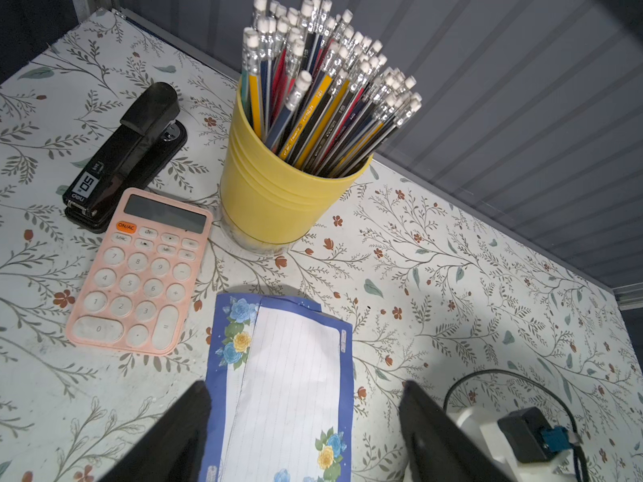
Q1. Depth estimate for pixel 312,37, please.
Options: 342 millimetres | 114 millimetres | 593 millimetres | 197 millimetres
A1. 197 millimetres

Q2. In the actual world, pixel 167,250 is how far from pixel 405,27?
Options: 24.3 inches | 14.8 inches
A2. 14.8 inches

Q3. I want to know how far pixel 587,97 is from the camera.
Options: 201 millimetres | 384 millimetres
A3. 384 millimetres

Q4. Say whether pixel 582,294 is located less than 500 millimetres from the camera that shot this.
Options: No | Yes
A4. No

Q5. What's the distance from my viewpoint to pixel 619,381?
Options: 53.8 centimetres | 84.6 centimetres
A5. 53.8 centimetres

